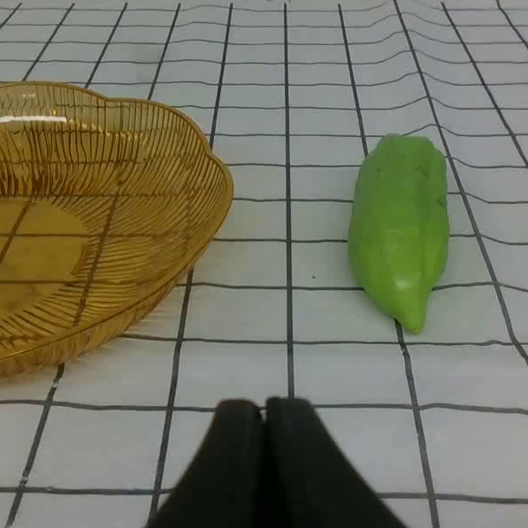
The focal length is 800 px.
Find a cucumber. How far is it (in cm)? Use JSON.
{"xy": [400, 208], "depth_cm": 35.9}
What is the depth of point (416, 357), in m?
0.333
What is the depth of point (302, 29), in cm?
65.3
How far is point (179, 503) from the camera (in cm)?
8.6
